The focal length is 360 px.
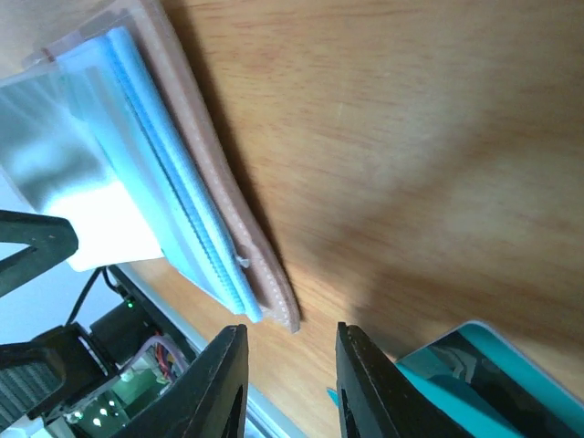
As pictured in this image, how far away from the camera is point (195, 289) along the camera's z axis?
22.1 cm

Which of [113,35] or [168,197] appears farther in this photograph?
[168,197]

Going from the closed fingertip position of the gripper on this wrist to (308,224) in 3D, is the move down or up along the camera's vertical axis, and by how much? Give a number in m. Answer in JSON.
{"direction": "up", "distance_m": 0.032}

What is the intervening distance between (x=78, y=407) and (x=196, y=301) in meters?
0.276

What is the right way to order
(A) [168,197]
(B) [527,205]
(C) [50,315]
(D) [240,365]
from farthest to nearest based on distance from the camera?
(C) [50,315] > (A) [168,197] > (D) [240,365] > (B) [527,205]

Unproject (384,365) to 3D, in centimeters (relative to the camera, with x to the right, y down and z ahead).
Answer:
(1.9, 2.9, 7.0)

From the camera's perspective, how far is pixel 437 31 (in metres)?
0.041

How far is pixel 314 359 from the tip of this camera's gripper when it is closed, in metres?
0.047

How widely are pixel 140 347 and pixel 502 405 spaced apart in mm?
441

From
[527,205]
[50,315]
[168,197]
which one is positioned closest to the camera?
[527,205]

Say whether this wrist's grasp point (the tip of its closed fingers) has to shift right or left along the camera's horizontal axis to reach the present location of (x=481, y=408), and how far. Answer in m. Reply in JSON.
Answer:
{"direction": "right", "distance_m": 0.041}

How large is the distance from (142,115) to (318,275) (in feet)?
0.200

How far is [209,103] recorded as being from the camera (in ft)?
0.282

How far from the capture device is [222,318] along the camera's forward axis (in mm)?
212

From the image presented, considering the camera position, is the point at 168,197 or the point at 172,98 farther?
the point at 168,197

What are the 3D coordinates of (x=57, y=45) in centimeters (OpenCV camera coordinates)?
(-8.6, -6.4, 13.2)

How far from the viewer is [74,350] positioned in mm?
386

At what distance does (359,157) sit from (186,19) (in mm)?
47

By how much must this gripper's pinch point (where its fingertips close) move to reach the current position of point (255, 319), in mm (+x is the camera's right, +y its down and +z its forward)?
(-12, 2, 28)

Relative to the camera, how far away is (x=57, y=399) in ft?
1.172

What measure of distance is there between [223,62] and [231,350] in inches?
2.39

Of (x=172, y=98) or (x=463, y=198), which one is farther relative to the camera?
(x=172, y=98)

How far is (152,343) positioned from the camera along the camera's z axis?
0.430m

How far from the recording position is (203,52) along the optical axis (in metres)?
0.076

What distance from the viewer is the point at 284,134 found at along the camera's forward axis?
72 mm

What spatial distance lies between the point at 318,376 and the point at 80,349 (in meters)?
0.354

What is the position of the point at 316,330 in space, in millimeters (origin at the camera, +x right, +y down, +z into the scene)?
(9, 38, 118)
